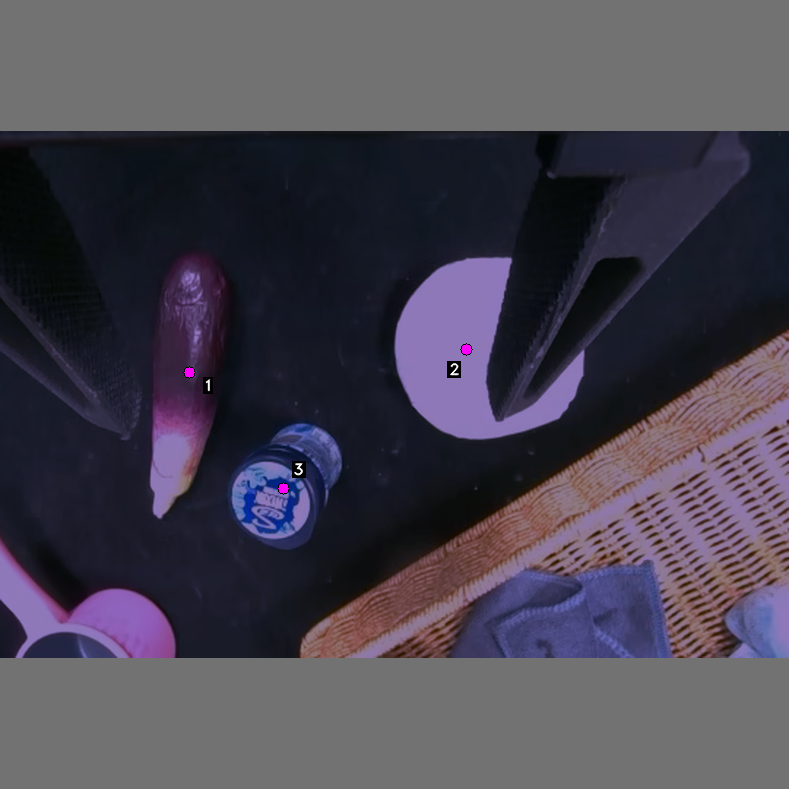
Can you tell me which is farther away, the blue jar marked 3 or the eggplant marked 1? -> the eggplant
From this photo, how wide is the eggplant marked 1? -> 0.036 m
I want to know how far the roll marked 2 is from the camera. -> 0.266 m
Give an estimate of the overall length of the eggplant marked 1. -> 0.163 m
